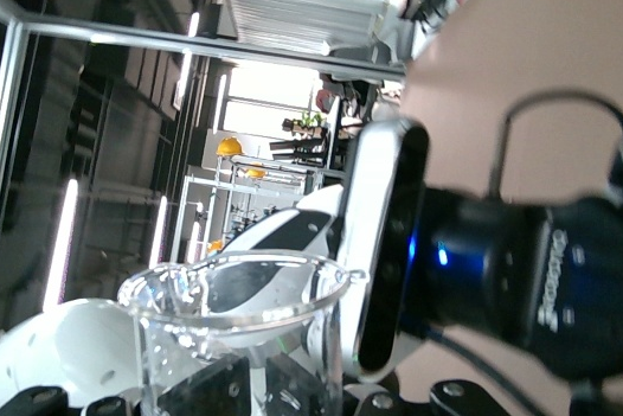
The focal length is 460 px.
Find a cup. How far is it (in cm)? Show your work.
Location: (239, 349)
Endpoints: (139, 362), (340, 362)
Apparent size = 340 - 139 = 201 px
Actual size ≈ 4.5 cm
Depth = focal length · actual size / apparent size = 460 · 4.5 / 201 = 10.3 cm
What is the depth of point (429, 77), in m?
1.086
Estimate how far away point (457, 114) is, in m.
0.853
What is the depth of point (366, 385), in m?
0.131
